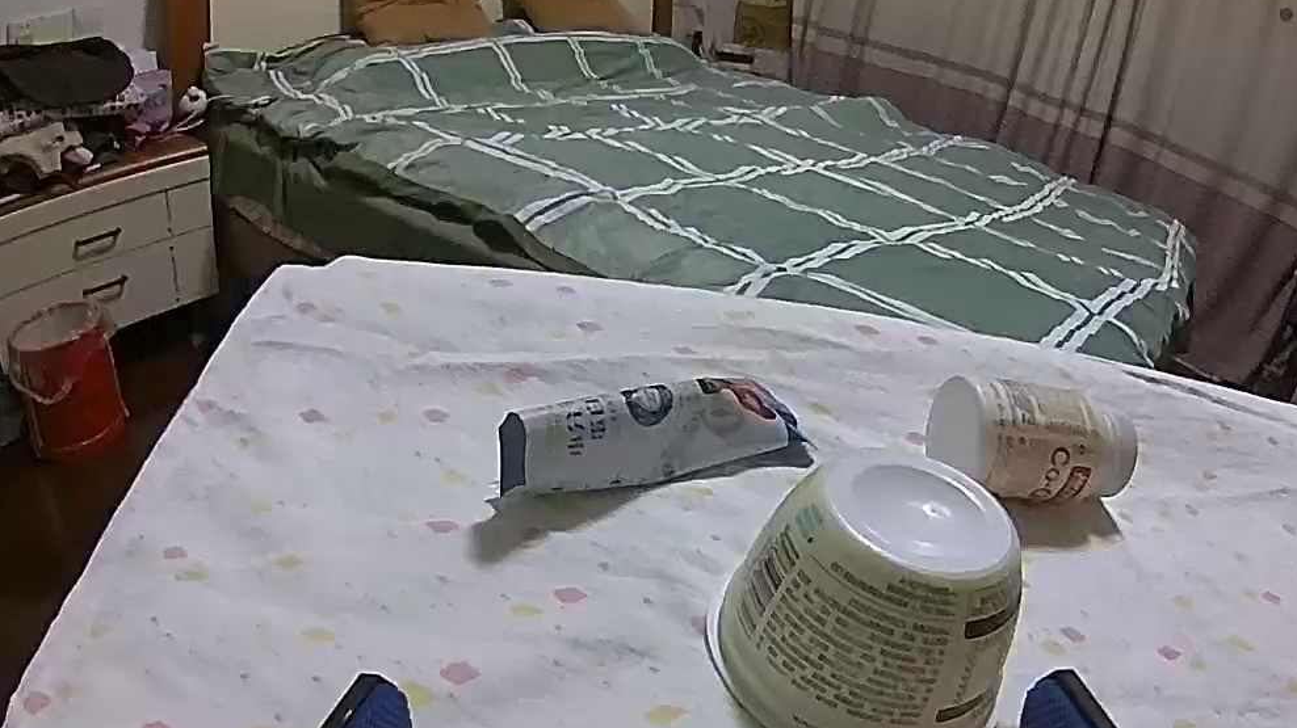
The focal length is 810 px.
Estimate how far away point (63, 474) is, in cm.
120.3
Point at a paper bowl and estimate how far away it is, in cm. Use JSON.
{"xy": [861, 627], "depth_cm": 18.6}
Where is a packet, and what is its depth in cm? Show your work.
Pixel: (658, 432)
Opposite edges: (639, 387), (655, 481)
Span in the image = √((655 - 639)² + (481 - 387)²) = 95 px
Actual span ≈ 3.3 cm
Depth = focal length · actual span / span in the image = 810 · 3.3 / 95 = 28.1 cm
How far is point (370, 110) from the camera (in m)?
1.419
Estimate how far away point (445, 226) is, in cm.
109.1
